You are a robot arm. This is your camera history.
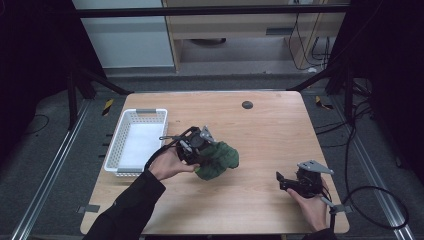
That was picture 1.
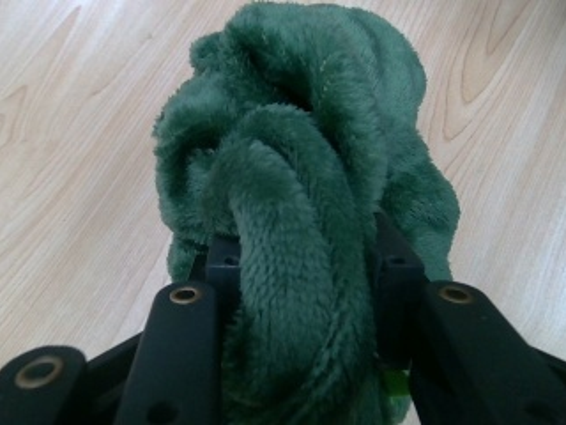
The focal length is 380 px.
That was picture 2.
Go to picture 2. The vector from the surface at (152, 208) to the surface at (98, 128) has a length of 0.069 m.
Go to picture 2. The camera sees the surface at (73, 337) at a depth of 0.218 m.
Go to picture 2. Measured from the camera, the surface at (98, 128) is 0.246 m away.
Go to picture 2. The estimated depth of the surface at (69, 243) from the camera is 0.230 m.
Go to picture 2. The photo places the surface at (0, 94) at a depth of 0.253 m.
